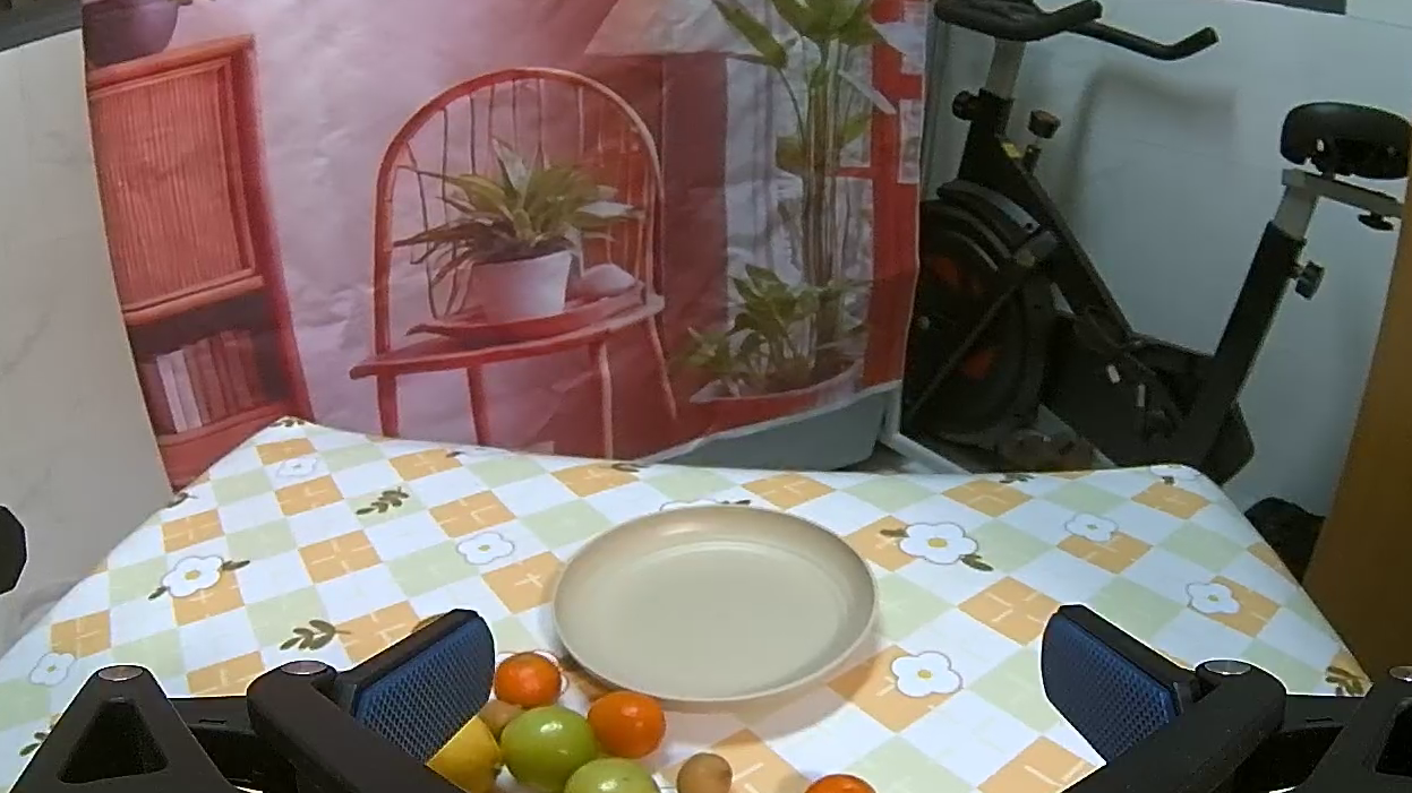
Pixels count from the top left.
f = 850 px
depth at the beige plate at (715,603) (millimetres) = 528
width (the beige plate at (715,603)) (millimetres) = 196
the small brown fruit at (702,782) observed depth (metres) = 0.375
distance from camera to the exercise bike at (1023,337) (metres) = 1.454
